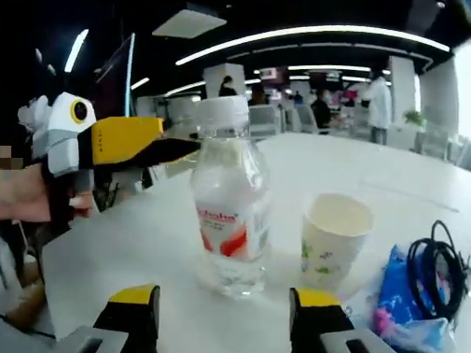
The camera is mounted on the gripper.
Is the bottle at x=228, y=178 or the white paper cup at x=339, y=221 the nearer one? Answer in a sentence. For the bottle at x=228, y=178 versus the white paper cup at x=339, y=221, closer to the camera is the bottle.
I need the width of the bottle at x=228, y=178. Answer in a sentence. Side to side, the width of the bottle at x=228, y=178 is about 5.0cm.
